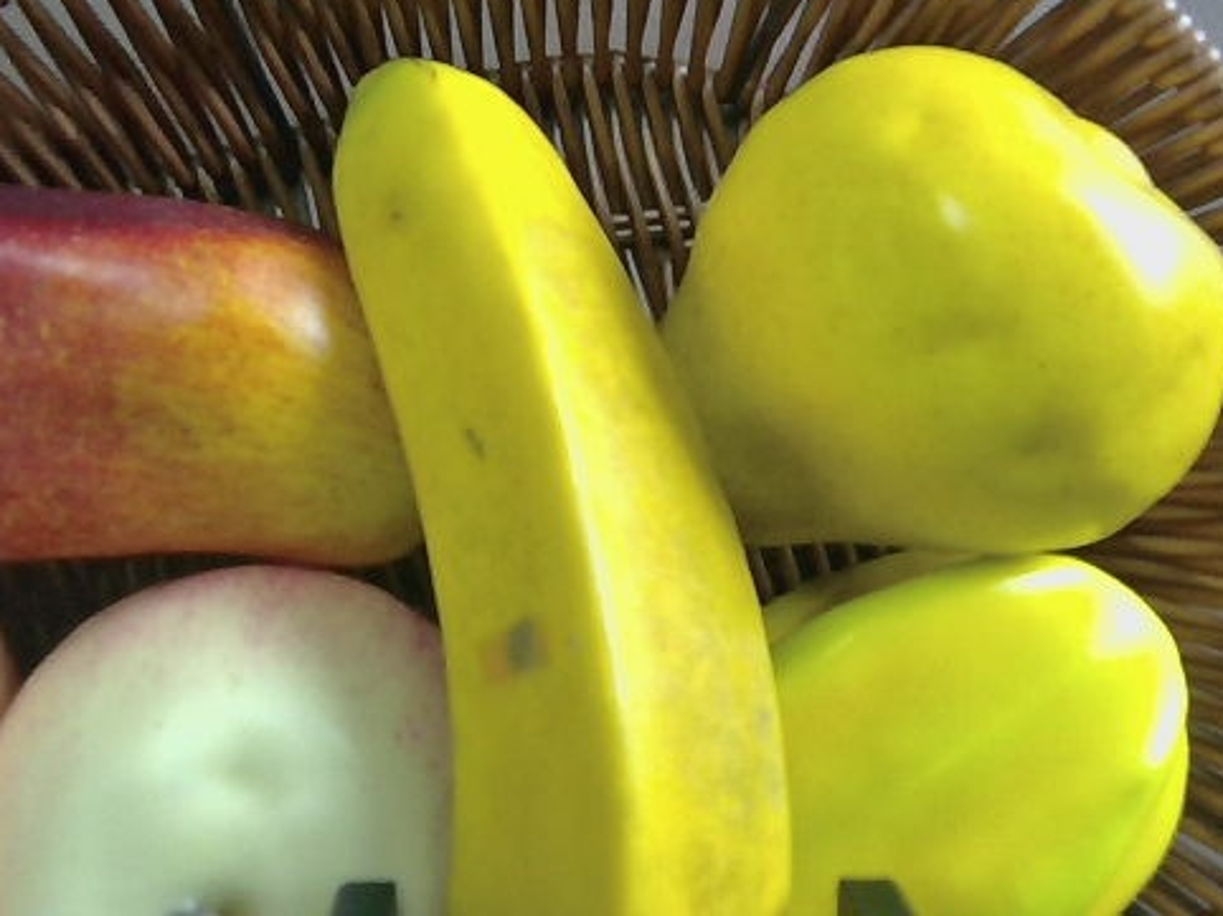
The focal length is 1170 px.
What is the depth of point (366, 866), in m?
0.146
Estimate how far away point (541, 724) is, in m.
0.128
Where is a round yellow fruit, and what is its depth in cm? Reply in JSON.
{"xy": [955, 333], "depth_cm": 15.1}
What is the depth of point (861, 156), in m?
0.159
